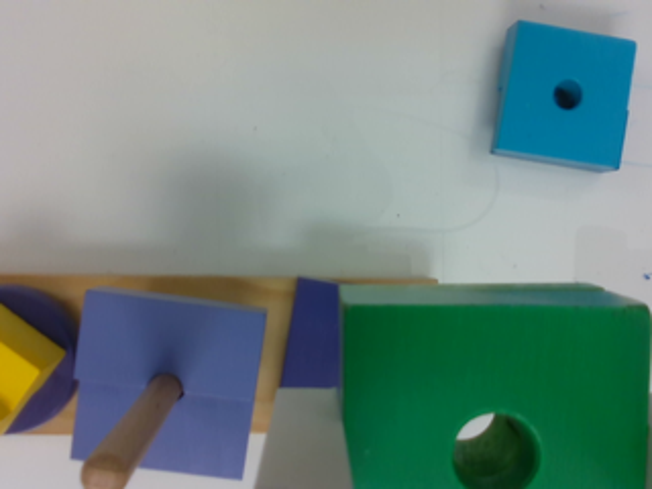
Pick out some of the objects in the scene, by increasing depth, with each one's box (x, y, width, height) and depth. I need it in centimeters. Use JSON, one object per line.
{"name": "blue square block", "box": [71, 289, 196, 190], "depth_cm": 26.8}
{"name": "dark purple block", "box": [71, 383, 182, 96], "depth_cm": 27.9}
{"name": "yellow block", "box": [0, 306, 65, 128], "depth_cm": 28.6}
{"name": "purple round block", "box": [0, 285, 77, 149], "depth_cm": 31.4}
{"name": "dark purple block", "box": [281, 277, 59, 112], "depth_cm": 32.8}
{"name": "wooden peg board", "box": [0, 275, 436, 159], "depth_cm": 34.1}
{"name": "blue square block", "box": [493, 20, 143, 151], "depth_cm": 35.5}

